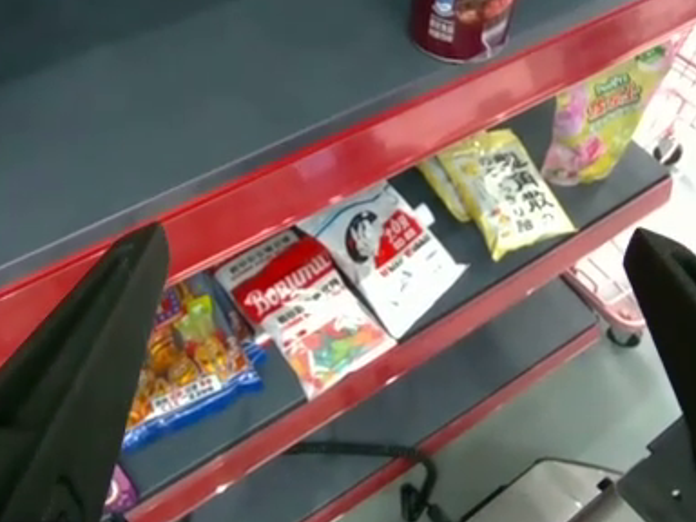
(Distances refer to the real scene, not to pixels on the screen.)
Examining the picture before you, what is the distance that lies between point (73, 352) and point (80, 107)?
0.309m

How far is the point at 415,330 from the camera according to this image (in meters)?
0.734

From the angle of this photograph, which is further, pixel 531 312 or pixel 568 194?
pixel 531 312

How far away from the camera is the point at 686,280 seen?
0.339ft

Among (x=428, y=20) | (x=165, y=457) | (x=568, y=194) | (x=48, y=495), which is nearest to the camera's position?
(x=48, y=495)

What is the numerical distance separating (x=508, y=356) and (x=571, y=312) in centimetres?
16.9

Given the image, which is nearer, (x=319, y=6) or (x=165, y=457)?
(x=319, y=6)

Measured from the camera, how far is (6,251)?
0.296 meters

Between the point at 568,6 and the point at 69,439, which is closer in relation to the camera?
the point at 69,439

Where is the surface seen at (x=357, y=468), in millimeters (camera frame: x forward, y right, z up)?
(1035, 17, -364)

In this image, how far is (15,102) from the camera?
1.179 feet

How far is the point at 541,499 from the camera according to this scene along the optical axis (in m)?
0.923

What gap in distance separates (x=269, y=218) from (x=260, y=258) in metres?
0.402

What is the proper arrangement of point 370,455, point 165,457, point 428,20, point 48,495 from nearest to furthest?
point 48,495
point 428,20
point 165,457
point 370,455

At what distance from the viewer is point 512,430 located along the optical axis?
1.221 metres

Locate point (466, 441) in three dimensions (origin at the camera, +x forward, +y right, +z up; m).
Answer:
(1.194, 0.240, -0.366)

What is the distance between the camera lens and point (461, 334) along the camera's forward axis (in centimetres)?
77.8

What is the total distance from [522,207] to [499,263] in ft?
0.284

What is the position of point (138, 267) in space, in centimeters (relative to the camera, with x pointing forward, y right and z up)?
(11.1, -3.9, -0.1)

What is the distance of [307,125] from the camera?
1.130ft

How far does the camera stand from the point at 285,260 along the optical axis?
72.4cm

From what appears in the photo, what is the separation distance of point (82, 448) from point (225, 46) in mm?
346

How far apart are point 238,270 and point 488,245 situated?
0.327m
